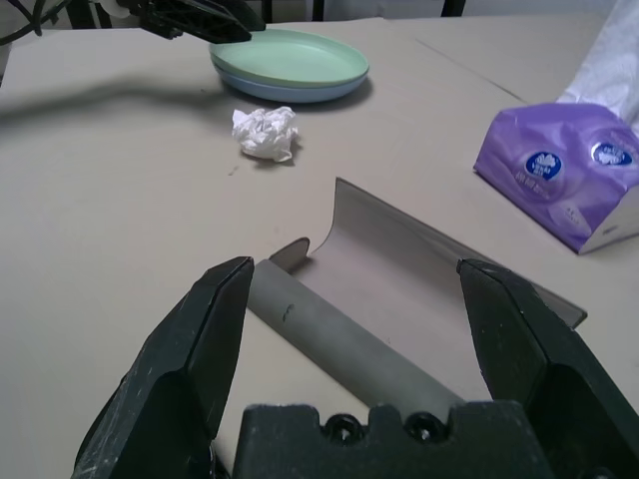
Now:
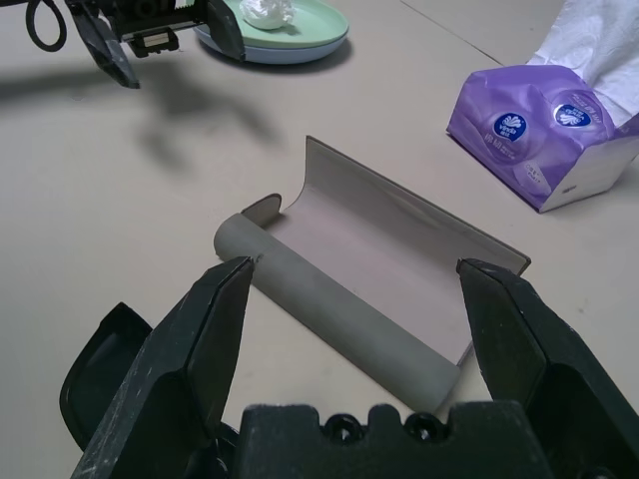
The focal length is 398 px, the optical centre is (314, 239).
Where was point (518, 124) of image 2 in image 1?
[553, 162]
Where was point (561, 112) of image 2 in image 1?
[599, 151]
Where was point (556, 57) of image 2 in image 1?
[589, 95]
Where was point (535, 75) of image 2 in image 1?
[568, 113]
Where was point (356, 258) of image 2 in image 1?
[389, 306]
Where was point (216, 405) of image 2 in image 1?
on the gripper
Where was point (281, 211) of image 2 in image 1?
[308, 254]
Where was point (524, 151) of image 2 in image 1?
[560, 190]
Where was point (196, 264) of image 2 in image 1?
hidden
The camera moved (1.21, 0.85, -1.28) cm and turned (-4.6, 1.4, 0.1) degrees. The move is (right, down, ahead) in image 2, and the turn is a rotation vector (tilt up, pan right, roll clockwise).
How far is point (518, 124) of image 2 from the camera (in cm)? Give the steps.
In image 1: (553, 162)
Lens distortion: small
Without the rotation = (553, 162) rotated by (4.6, -1.4, -0.1) degrees = (544, 129)
Shift in x = 544 - 518 = 26 px
Pixels from centre = 544 - 314 = 230 px
Depth = (focal length * move right - pixels from centre * move ahead) / shift = (398 * 1.21 - 230 * (-1.28)) / 26 = (481.58 - (-294.4)) / 26 = 775.98 / 26 = 29.8 cm
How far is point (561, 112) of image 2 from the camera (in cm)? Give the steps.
In image 1: (599, 151)
Lens distortion: small
Without the rotation = (599, 151) rotated by (4.6, -1.4, -0.1) degrees = (590, 118)
Shift in x = 590 - 561 = 29 px
Pixels from centre = 590 - 314 = 276 px
Depth = (focal length * move right - pixels from centre * move ahead) / shift = (398 * 1.21 - 276 * (-1.28)) / 29 = (481.58 - (-353.28)) / 29 = 834.86 / 29 = 28.8 cm
